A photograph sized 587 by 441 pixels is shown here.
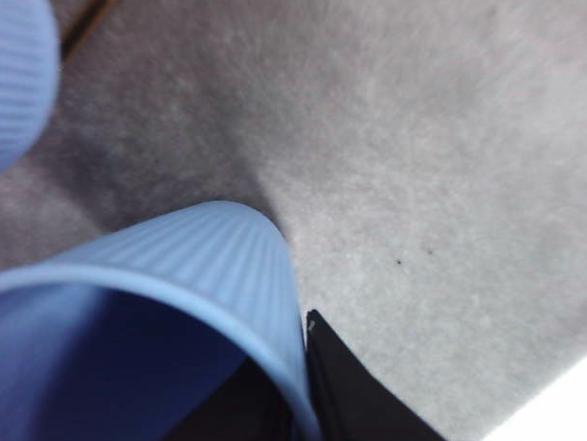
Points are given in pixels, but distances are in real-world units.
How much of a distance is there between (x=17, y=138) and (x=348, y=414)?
0.386 ft

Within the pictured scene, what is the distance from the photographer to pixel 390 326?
7.93 inches

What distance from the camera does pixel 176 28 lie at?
0.541 ft

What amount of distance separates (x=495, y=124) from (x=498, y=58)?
0.025m

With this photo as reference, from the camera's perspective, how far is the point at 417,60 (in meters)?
0.168

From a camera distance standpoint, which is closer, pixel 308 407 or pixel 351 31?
pixel 308 407

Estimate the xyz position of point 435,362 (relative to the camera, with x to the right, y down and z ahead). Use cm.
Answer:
(6.8, 6.8, 20.7)

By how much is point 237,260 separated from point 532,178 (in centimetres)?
14.1

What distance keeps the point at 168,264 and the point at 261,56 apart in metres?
0.111

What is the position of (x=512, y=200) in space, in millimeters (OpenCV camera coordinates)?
(93, -8, 184)

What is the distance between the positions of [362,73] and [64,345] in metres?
0.137

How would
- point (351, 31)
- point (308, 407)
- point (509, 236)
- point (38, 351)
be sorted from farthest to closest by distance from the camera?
point (509, 236) > point (351, 31) > point (38, 351) > point (308, 407)

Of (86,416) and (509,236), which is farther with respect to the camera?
(509,236)

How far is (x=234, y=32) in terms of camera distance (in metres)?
0.166

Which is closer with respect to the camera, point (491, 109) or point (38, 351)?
point (38, 351)

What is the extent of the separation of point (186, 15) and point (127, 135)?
2.02 inches

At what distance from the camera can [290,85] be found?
0.171 meters

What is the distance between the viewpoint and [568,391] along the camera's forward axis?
0.695ft

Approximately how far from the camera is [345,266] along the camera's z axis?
193mm

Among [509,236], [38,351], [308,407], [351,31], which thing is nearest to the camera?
[308,407]

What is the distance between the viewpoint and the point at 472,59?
16.8cm

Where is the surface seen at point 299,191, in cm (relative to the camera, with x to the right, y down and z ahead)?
(0.2, -1.2, 18.3)

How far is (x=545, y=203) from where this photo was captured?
7.27 inches
